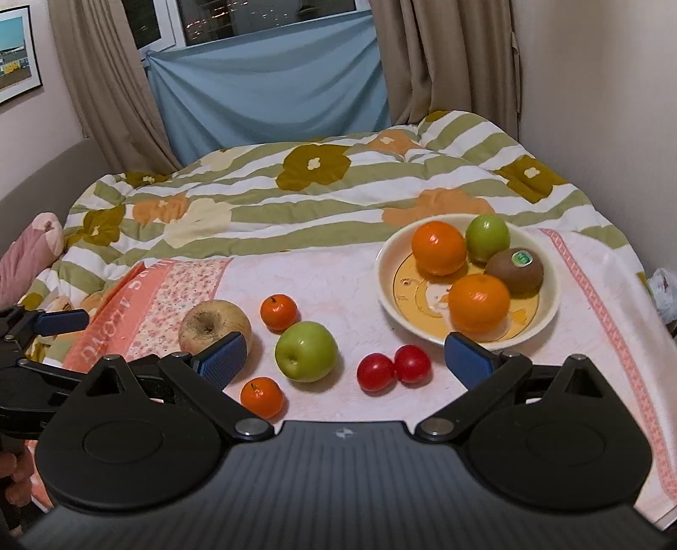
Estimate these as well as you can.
Between the spot at (x=474, y=15) and the spot at (x=142, y=285), which is nearer the lens?

Depth-wise, of the spot at (x=142, y=285) and the spot at (x=474, y=15), the nearer is the spot at (x=142, y=285).

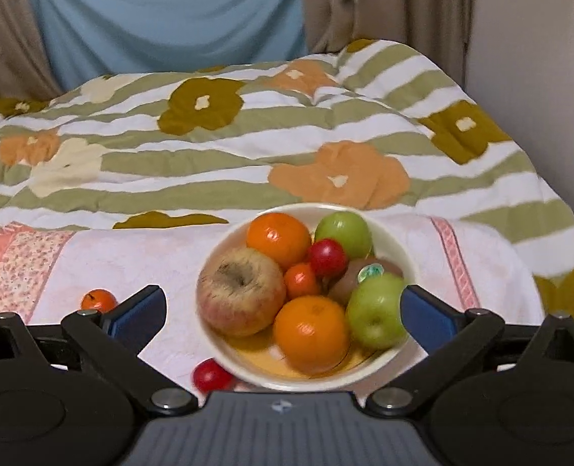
Between the spot at (x=35, y=158) and the spot at (x=196, y=276), which is nearer the lens?

Depth-wise, of the spot at (x=196, y=276) and the spot at (x=35, y=158), the nearer is the spot at (x=196, y=276).

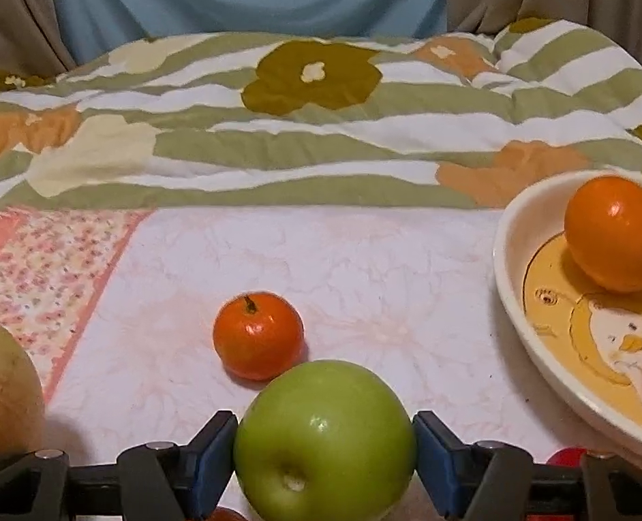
Between the spot at (x=555, y=342) and the spot at (x=559, y=101), which is nearer the lens?

Depth-wise, of the spot at (x=559, y=101) and the spot at (x=555, y=342), the nearer is the spot at (x=555, y=342).

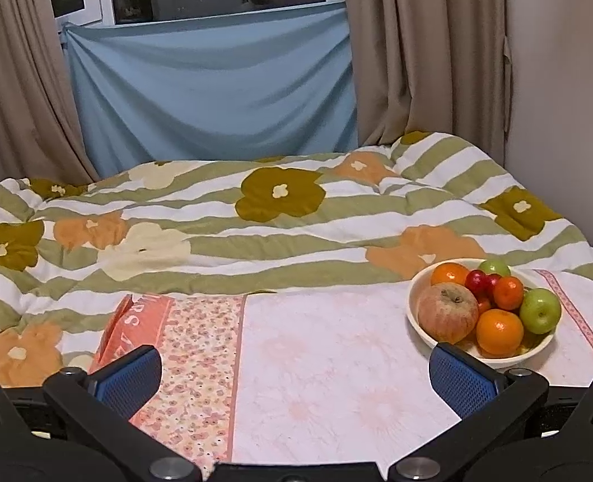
Between the spot at (x=261, y=67) and the spot at (x=222, y=275), which is nearer the lens?

Depth-wise, of the spot at (x=222, y=275) and the spot at (x=261, y=67), the nearer is the spot at (x=222, y=275).

